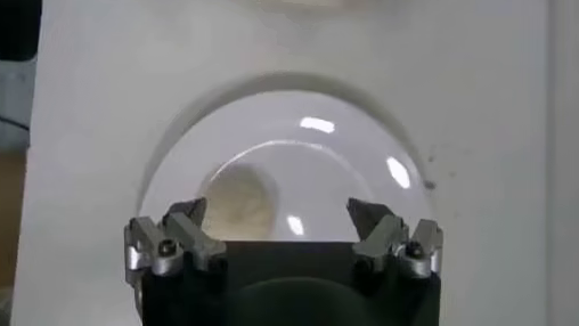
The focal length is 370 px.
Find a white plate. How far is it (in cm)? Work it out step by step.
Pixel: (323, 154)
Edge pixels: (161, 163), (415, 168)
Apparent size = sqrt((415 - 161)**2 + (168 - 163)**2) = 254 px
Physical size ~ 26.7 cm
Distance = focal length * physical size / apparent size = 370 * 26.7 / 254 = 38.9 cm
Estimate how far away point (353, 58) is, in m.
0.422
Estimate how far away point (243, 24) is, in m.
0.414
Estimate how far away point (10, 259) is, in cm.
107.3
